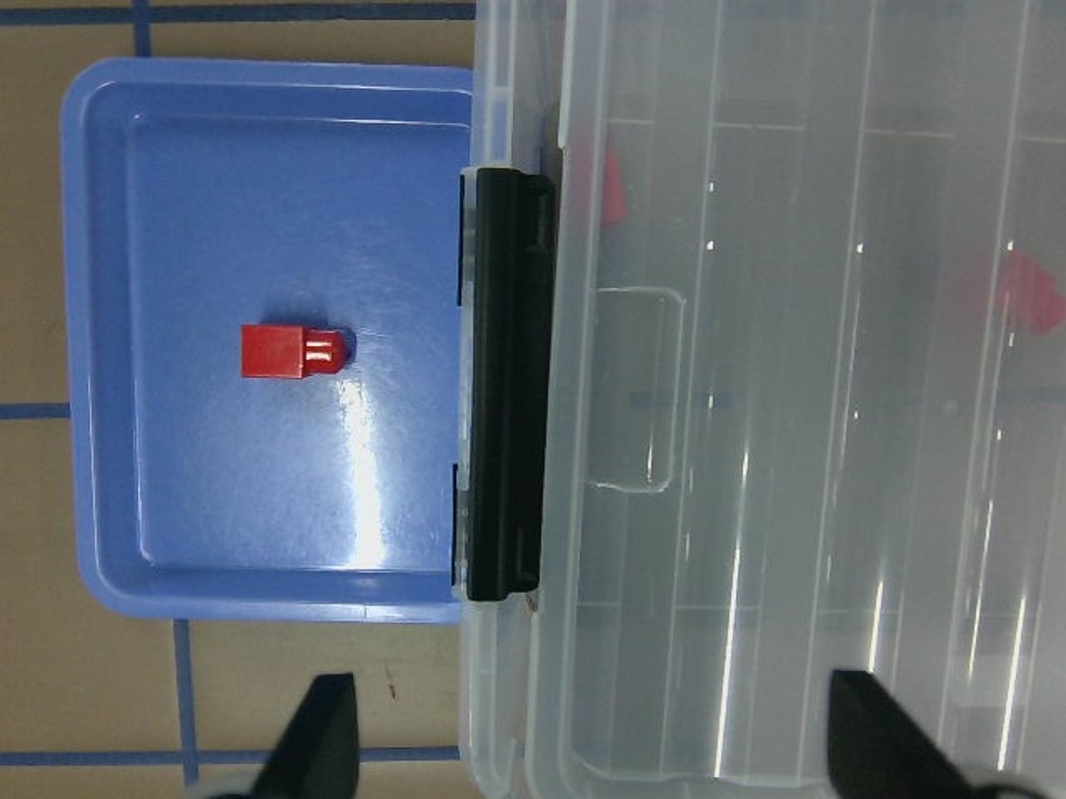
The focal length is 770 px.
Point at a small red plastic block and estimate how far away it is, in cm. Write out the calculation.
Location: (275, 350)
Endpoints: (242, 352), (347, 352)
Size in pixels = 347 − 242 = 105 px
Actual size ≈ 5.9 cm
Depth = focal length × actual size ÷ size in pixels = 770 × 5.9 ÷ 105 = 43.3 cm
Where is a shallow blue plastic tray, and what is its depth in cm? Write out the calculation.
Location: (239, 192)
Endpoints: (253, 617), (267, 64)
Size in pixels = √((267 − 253)² + (617 − 64)²) = 553 px
Actual size ≈ 33.0 cm
Depth = focal length × actual size ÷ size in pixels = 770 × 33.0 ÷ 553 = 45.9 cm
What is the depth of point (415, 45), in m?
0.463
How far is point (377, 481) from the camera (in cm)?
49.3
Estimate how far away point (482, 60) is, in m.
0.309
